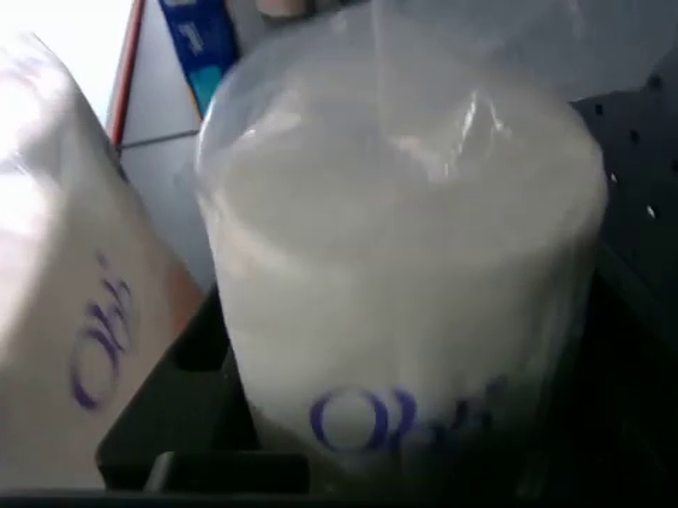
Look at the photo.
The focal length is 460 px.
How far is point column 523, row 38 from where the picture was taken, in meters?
Point column 523, row 38 has a depth from the camera of 0.286 meters.
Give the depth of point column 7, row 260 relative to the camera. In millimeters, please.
In camera coordinates, point column 7, row 260 has a depth of 108 millimeters.
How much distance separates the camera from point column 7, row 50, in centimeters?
Point column 7, row 50 appears at a camera distance of 16.4 centimeters.
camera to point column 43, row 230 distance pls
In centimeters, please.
The camera is separated from point column 43, row 230 by 11.4 centimeters.
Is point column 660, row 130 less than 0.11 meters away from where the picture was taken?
no
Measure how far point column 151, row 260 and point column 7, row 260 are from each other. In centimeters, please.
Point column 7, row 260 lies at a distance from point column 151, row 260 of about 6.2 centimeters.
